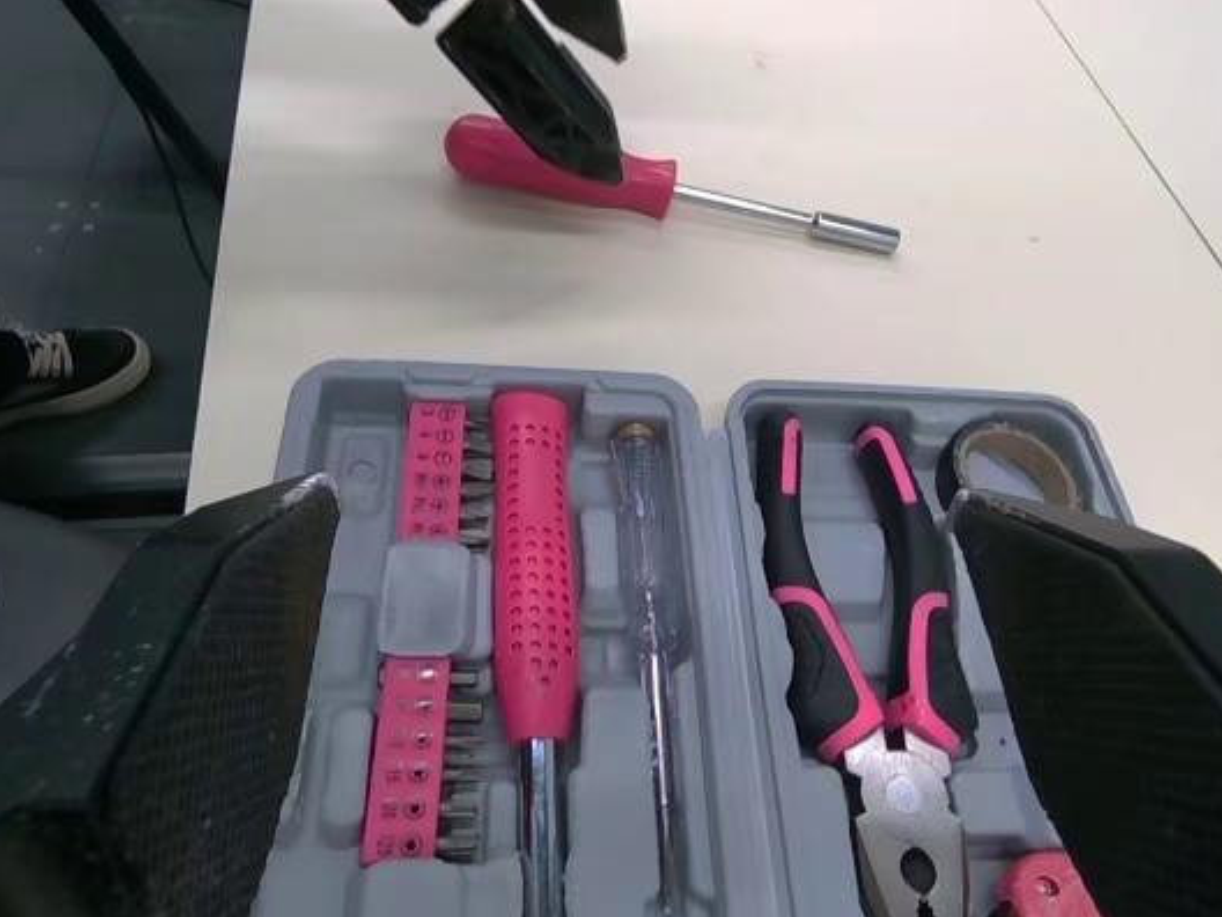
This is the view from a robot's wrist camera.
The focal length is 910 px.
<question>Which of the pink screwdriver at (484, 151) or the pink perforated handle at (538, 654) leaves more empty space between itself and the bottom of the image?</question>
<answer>The pink screwdriver</answer>
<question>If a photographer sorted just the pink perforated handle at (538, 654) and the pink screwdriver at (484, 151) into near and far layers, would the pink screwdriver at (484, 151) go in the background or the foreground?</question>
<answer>The background</answer>
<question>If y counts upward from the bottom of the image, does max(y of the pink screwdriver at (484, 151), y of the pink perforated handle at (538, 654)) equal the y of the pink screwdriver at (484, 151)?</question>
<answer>Yes</answer>
